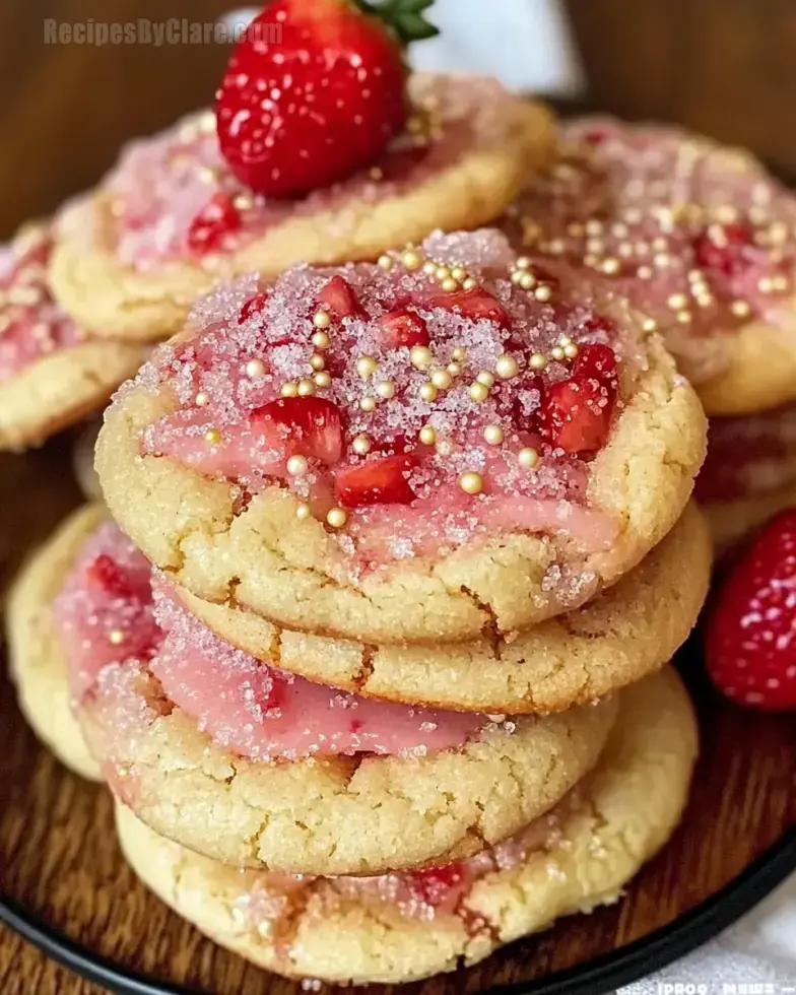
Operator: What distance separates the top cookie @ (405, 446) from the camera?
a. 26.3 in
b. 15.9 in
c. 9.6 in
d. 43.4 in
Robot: c
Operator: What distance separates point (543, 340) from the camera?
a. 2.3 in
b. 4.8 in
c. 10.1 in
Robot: c
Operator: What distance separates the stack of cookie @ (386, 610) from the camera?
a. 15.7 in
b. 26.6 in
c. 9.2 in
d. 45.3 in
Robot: c
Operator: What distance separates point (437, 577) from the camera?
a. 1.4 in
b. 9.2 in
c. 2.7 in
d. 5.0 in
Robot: b
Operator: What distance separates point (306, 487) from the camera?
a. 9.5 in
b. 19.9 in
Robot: a
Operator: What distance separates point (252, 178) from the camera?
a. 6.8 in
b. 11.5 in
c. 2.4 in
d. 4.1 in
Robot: b
